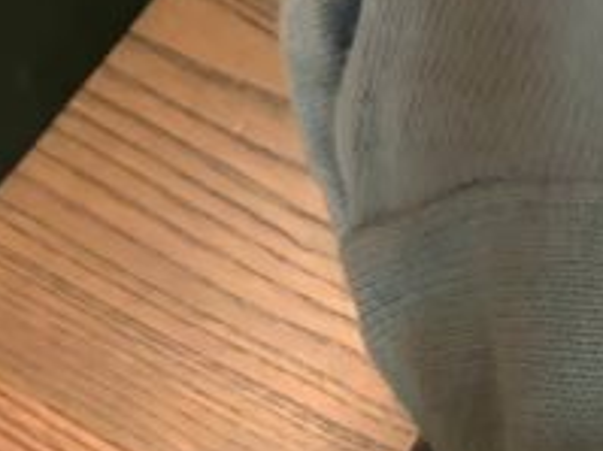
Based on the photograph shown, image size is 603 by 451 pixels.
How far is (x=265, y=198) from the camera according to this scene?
0.223 m

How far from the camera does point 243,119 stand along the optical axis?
21.6 centimetres

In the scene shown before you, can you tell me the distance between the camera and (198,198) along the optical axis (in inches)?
9.02

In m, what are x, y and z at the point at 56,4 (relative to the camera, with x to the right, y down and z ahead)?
(-0.048, -0.045, 0.211)

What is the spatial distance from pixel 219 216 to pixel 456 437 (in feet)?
0.479

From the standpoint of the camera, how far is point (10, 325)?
10.44 inches

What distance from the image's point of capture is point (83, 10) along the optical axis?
8.30 inches

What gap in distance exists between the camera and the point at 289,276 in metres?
0.231

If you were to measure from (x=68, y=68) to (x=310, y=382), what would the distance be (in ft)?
0.294

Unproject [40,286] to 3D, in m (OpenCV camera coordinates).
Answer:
(-0.060, 0.013, 0.256)

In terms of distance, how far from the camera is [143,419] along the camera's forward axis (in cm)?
26.5

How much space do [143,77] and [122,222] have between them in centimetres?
3.7

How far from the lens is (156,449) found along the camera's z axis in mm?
268

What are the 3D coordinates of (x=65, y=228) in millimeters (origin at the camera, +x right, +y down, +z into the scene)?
(-53, 0, 246)

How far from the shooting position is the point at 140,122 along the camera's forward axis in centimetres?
22.6
